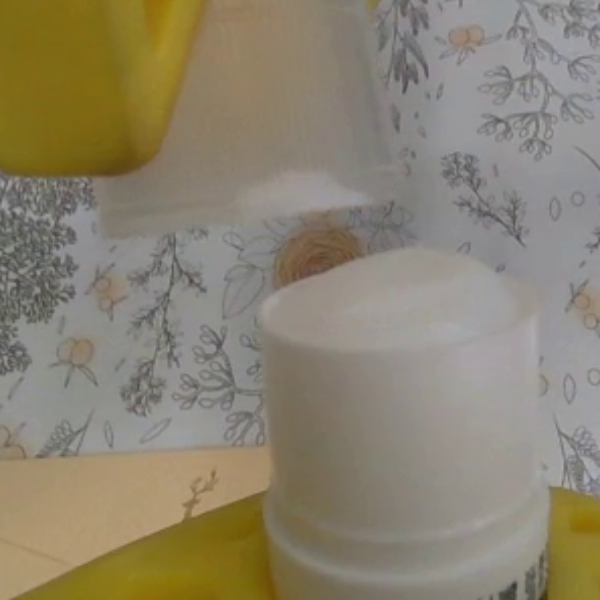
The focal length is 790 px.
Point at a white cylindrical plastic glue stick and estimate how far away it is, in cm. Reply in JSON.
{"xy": [407, 500], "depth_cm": 5.8}
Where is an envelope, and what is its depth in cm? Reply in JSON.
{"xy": [3, 526], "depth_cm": 29.4}
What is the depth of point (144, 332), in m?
0.326
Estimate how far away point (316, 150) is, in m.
0.064
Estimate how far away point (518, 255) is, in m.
0.335
